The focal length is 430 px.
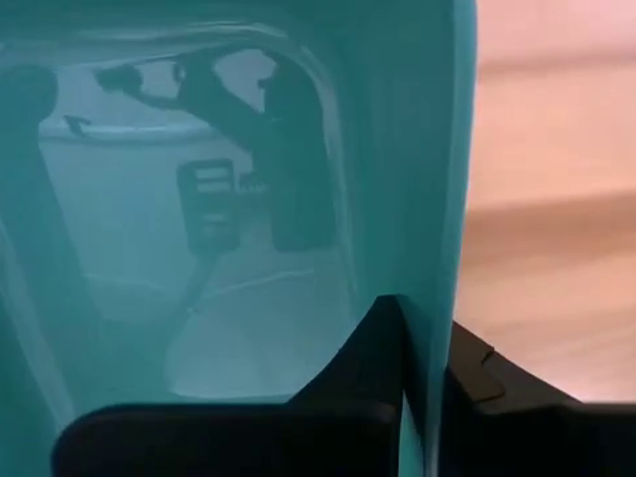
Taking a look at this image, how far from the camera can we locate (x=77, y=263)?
15.1 centimetres

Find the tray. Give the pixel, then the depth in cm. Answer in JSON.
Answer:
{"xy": [264, 318], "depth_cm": 15.7}

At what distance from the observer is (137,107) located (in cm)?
13.3

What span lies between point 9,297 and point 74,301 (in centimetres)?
2.1

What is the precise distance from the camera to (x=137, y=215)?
145 mm

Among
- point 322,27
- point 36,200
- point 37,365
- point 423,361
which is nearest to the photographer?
point 423,361

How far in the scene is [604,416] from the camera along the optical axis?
0.03 m

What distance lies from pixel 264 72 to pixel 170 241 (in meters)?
0.06

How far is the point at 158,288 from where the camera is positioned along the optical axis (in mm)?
154

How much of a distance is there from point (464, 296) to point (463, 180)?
4.4cm

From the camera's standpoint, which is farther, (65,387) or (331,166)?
(65,387)

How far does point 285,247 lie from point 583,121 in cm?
10.7

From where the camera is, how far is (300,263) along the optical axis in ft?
0.49

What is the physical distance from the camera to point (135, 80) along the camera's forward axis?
0.427 ft

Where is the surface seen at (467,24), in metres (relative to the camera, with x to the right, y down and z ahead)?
(0.044, -0.063, 0.122)

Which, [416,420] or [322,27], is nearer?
[416,420]

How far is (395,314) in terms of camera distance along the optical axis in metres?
0.09

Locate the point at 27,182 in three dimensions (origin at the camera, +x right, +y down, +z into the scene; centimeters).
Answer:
(-9.0, -1.7, 14.2)
